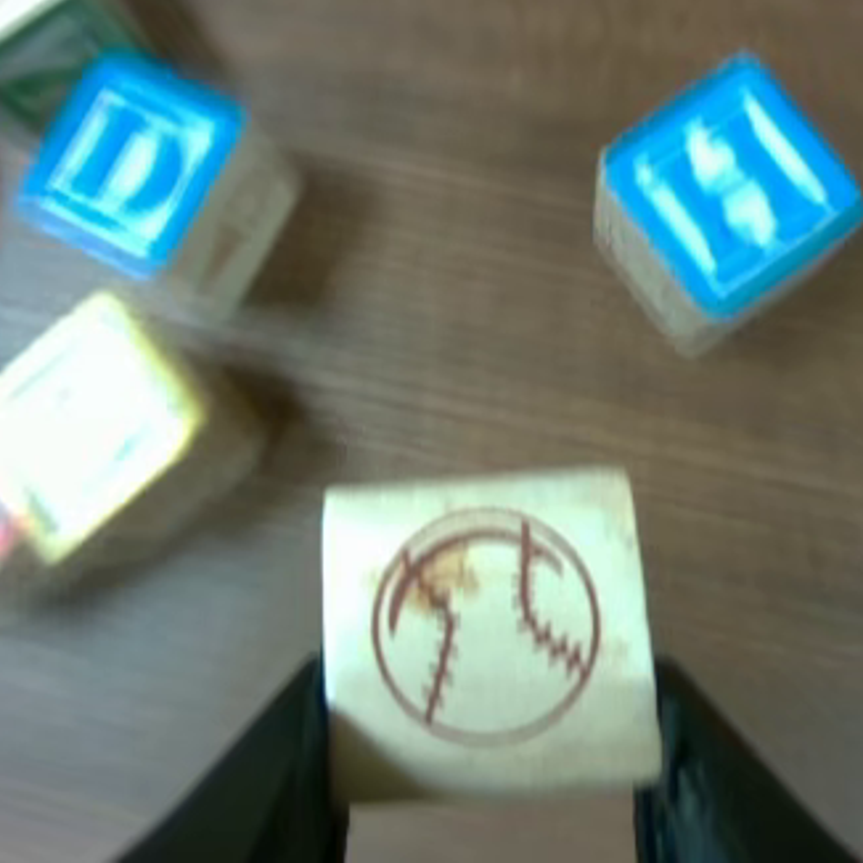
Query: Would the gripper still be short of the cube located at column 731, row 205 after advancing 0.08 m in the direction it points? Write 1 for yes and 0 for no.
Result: 0
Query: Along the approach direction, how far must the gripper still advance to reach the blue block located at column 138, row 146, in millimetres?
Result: 71 mm.
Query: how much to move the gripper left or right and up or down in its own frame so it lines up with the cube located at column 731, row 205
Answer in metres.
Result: Right 0.036 m / up 0.041 m.
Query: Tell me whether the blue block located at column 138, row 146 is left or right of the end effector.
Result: Left.
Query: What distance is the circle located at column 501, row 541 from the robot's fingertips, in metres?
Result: 0.022 m.
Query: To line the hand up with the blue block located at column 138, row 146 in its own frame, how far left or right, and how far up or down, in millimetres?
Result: Left 59 mm / up 48 mm.
